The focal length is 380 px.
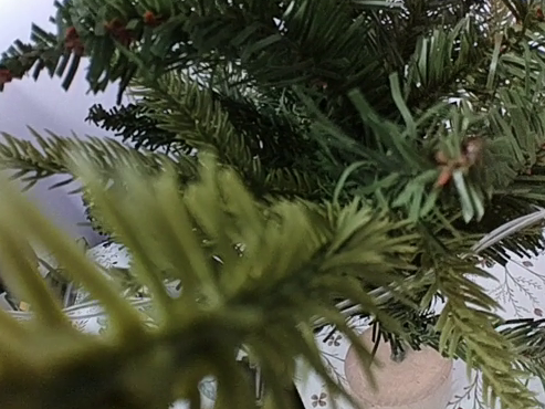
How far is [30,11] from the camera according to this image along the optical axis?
509 millimetres

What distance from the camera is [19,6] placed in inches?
19.56

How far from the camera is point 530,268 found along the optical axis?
0.306m

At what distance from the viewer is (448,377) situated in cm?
21.3

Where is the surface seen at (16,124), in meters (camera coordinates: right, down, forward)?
(-0.479, -0.145, 0.580)

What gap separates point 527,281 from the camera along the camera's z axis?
0.966 ft

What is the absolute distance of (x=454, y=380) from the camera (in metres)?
0.249

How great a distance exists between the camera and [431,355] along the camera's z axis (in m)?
0.227

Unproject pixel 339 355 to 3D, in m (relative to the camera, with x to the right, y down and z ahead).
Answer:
(0.060, 0.133, 0.311)

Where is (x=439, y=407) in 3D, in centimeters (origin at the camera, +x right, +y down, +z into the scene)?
(11.7, 14.3, 22.1)

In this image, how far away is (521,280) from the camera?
299 mm

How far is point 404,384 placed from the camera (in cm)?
21.8
